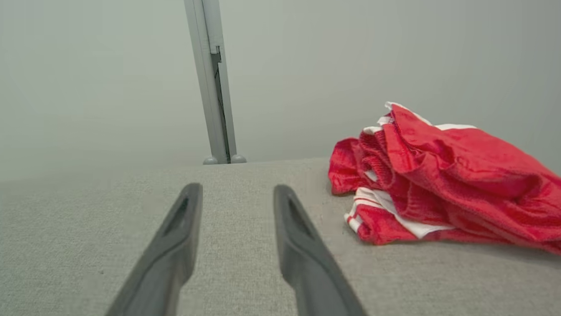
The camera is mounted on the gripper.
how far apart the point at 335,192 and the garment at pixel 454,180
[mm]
About 122 mm, straight-line.
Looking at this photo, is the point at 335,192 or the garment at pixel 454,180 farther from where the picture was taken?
the point at 335,192
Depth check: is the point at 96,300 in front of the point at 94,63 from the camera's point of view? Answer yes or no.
yes
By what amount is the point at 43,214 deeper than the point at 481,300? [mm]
The point at 43,214 is 114 mm farther back.
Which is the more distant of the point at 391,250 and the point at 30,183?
The point at 30,183 is the farther one.
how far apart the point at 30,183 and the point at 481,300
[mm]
That's roughly 605 mm.
